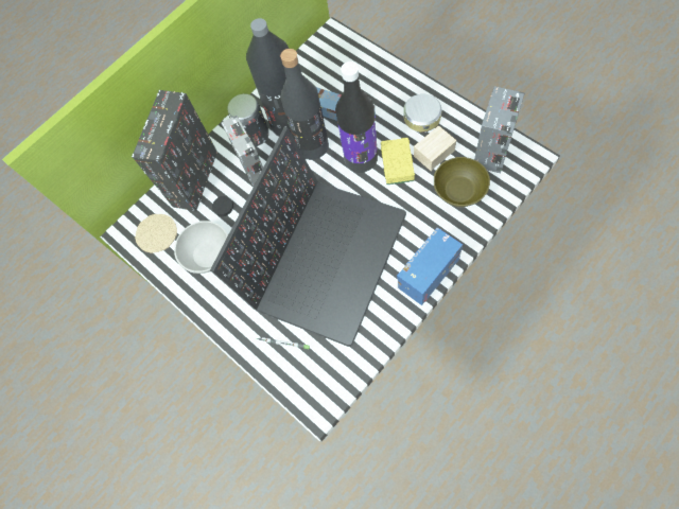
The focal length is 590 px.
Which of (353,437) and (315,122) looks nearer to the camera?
(315,122)

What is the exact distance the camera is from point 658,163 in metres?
2.196

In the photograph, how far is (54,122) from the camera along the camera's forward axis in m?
1.071

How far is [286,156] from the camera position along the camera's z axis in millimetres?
1155

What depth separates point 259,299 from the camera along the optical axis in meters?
1.197

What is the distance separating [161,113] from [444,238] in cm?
60.6

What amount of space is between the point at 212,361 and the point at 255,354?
0.964 m

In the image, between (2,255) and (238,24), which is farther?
(2,255)

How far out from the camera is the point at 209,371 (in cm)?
206.6

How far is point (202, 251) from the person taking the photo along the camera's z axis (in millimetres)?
1269

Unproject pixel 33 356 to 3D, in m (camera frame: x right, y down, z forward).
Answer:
(-1.124, 0.376, 2.155)

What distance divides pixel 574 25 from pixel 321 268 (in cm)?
190.7

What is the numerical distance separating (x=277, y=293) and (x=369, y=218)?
9.88 inches

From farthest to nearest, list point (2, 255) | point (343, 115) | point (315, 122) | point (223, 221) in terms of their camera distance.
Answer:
1. point (2, 255)
2. point (223, 221)
3. point (315, 122)
4. point (343, 115)

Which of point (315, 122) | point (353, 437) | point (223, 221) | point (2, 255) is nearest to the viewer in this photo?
point (315, 122)

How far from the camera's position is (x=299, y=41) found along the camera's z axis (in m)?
1.487

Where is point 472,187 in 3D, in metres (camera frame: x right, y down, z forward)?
(0.287, -0.145, 1.263)

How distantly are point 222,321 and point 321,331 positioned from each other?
21.1cm

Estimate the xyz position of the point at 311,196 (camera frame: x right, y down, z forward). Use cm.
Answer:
(-6.2, -12.7, 128.5)

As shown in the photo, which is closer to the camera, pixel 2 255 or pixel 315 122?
pixel 315 122

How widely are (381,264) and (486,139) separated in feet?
1.078

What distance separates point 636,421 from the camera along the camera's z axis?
186.4cm

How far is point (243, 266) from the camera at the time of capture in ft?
3.653
